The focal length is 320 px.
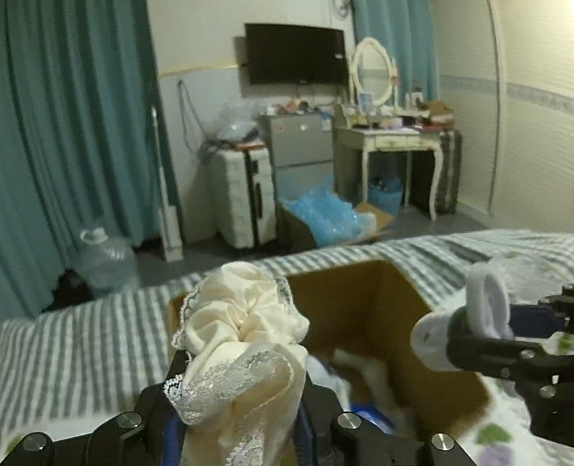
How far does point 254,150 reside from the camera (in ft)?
5.48

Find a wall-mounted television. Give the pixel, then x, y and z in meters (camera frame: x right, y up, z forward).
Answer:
[296,53], at (0.111, 1.202, 1.900)

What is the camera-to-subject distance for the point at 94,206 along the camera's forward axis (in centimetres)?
180.9

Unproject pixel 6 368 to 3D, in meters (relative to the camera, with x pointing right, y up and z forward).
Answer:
(-0.375, -0.173, 0.277)

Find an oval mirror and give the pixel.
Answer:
(374, 70)

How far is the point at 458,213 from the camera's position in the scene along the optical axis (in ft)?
8.13

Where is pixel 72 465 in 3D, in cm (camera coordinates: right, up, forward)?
(-4.8, -5.3, 4.6)

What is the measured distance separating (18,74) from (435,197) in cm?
302.4

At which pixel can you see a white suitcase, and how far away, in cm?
(245, 199), 175.6 cm

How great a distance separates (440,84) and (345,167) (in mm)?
1327

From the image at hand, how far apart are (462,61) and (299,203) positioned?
1.99 meters

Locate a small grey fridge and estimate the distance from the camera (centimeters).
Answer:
[299, 140], 179.3 centimeters

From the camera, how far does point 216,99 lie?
6.139ft

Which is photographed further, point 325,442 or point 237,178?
point 237,178

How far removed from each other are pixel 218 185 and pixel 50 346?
5.182 feet

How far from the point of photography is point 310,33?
73.80 inches

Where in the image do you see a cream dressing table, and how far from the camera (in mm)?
(389, 140), 1967 mm

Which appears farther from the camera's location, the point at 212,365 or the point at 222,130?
the point at 222,130

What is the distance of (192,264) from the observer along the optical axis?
6.114 feet

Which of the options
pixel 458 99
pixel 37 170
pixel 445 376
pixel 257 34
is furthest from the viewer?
pixel 458 99

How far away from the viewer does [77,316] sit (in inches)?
15.03

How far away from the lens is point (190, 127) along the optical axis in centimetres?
188.1
